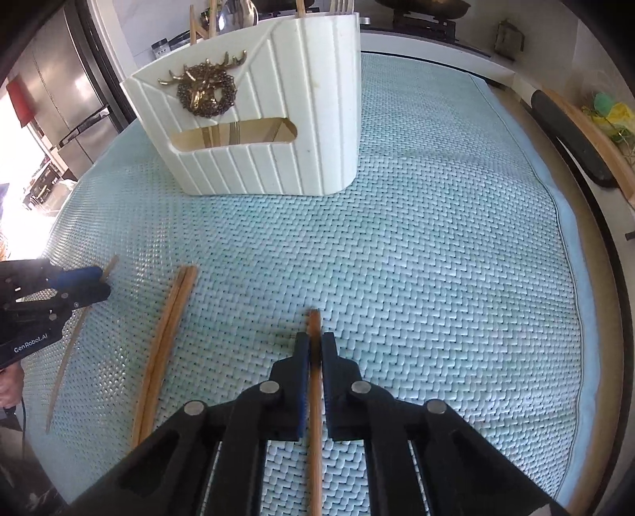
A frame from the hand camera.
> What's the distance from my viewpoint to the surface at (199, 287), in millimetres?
149 mm
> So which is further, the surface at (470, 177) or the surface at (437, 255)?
The surface at (470, 177)
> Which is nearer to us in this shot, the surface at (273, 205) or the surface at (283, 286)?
The surface at (283, 286)
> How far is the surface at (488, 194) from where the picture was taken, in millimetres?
160 mm
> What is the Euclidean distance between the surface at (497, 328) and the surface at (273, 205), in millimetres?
178 mm
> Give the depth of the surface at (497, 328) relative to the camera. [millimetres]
116 mm
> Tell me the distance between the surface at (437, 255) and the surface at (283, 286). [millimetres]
99 mm
